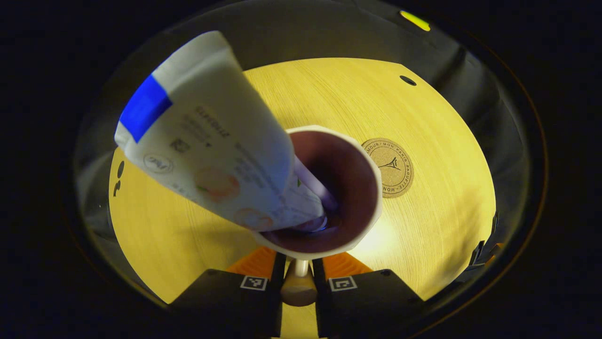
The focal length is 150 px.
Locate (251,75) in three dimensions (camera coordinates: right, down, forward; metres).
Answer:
(-0.106, -0.243, 0.251)

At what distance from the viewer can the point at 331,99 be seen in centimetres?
22.8

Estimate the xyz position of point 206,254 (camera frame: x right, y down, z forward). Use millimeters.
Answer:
(-129, 127, 149)

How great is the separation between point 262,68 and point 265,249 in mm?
378

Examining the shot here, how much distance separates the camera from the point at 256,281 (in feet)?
0.199

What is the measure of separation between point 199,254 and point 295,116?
0.912ft

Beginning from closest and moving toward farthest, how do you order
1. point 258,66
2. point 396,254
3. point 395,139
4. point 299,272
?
point 299,272, point 396,254, point 395,139, point 258,66

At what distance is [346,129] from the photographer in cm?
21.0

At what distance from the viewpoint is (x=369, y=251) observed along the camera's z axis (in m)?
0.155

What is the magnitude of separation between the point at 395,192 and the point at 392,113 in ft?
0.569

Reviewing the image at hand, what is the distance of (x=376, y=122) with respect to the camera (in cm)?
21.8

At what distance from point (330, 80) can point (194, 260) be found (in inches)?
16.98

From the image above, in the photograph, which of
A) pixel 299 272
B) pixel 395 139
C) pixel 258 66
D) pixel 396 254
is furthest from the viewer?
pixel 258 66

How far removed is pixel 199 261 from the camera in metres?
0.143

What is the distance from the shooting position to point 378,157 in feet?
0.645

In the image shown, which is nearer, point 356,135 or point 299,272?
point 299,272

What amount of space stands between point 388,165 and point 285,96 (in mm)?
212

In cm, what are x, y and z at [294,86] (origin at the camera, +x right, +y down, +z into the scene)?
(-1.0, -18.1, 23.7)

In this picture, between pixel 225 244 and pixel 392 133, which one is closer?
pixel 225 244

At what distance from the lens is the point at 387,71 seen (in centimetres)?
28.1

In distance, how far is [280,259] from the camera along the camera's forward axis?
0.095 m

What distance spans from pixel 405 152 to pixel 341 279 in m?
0.230

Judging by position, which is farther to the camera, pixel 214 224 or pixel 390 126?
pixel 390 126
